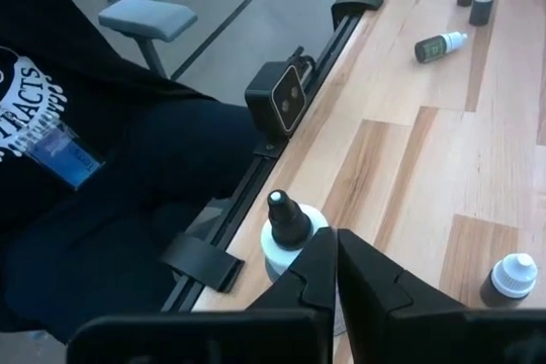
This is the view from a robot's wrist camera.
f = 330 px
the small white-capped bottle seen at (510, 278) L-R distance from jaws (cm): right 8.7
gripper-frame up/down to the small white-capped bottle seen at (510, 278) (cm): down 3.9
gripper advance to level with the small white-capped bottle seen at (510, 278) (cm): 3.2
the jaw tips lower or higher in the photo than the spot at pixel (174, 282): higher
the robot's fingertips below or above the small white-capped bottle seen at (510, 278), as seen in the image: above
